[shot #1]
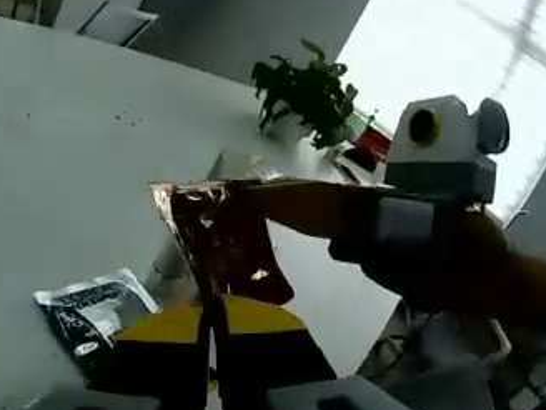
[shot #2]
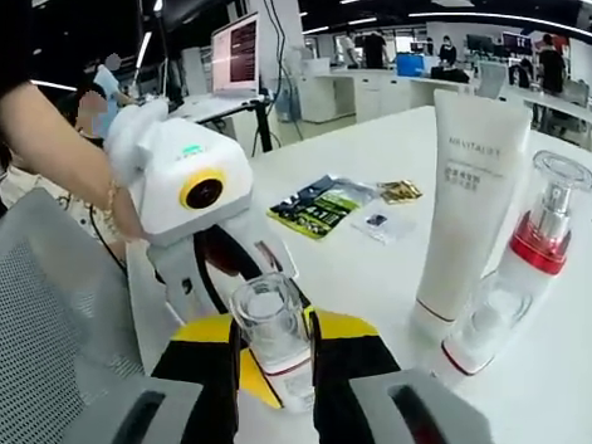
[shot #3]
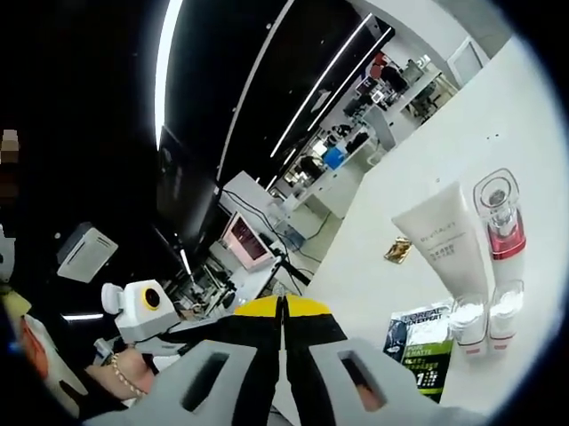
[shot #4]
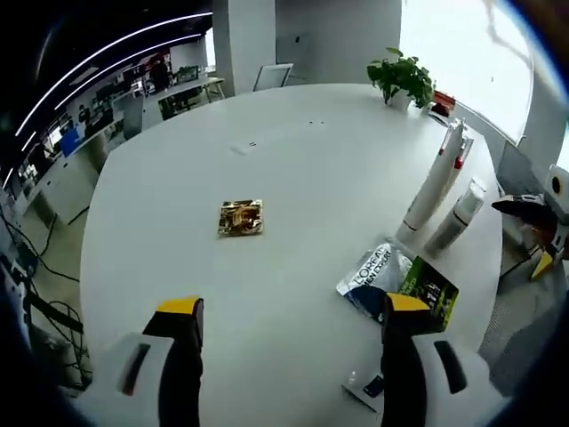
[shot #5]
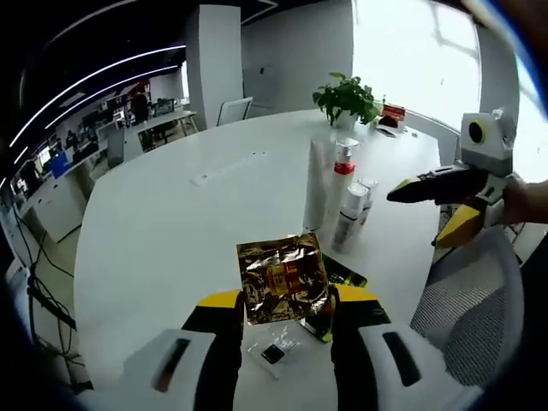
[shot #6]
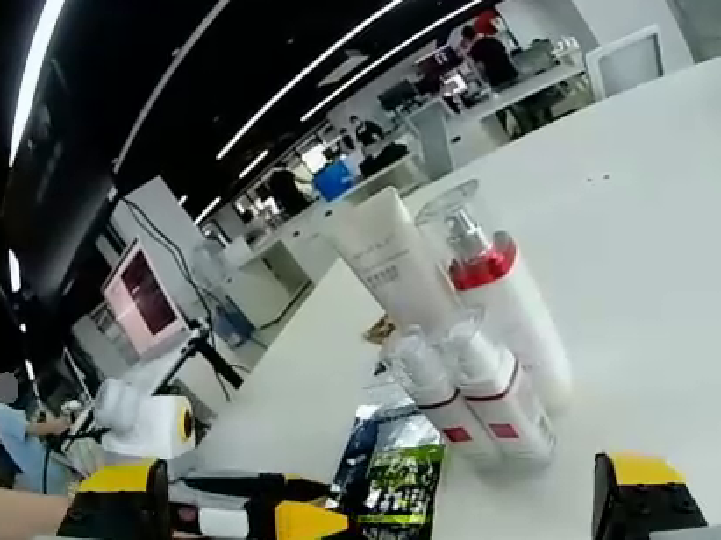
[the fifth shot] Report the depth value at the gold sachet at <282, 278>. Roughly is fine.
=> About 117 mm.
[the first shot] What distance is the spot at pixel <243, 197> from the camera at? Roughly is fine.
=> About 164 mm.
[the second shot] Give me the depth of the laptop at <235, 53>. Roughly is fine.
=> About 650 mm.
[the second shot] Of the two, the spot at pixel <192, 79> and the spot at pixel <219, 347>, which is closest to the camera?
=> The spot at pixel <219, 347>.
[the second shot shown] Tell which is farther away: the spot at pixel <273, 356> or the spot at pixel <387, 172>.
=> The spot at pixel <387, 172>.
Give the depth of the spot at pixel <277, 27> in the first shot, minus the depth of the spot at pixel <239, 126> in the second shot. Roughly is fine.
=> 683 mm.
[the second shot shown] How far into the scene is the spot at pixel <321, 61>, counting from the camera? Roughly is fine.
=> About 3172 mm.
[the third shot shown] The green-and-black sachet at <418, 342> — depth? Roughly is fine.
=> About 155 mm.
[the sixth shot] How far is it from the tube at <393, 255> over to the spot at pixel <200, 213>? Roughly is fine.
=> About 5707 mm.
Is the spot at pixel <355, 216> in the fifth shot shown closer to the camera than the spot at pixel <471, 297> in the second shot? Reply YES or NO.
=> NO.
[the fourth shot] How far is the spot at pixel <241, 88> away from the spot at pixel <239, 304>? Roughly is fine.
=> About 2807 mm.
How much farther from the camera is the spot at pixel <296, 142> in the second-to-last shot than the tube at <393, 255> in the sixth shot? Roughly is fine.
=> 503 mm.
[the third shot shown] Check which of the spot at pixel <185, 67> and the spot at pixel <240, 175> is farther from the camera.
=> The spot at pixel <240, 175>.
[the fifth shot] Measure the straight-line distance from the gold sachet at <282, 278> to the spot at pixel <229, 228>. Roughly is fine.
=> About 251 mm.
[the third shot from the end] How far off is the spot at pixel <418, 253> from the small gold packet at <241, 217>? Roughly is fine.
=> About 267 mm.
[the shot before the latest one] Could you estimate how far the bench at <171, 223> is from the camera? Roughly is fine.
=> About 355 mm.
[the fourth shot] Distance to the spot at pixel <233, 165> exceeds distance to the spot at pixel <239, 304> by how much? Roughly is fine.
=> About 178 mm.
